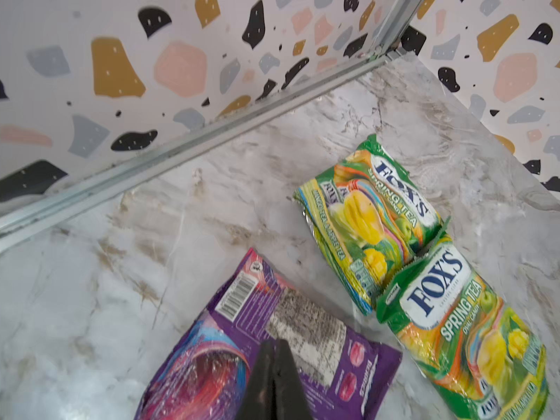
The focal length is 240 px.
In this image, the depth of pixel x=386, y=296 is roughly 8.2 inches.
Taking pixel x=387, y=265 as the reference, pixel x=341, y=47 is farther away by 7.6 inches.
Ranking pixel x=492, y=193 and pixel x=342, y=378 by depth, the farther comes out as pixel x=492, y=193.
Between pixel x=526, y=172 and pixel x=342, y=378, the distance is 17.8 inches.
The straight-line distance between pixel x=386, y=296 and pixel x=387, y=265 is 1.0 inches.
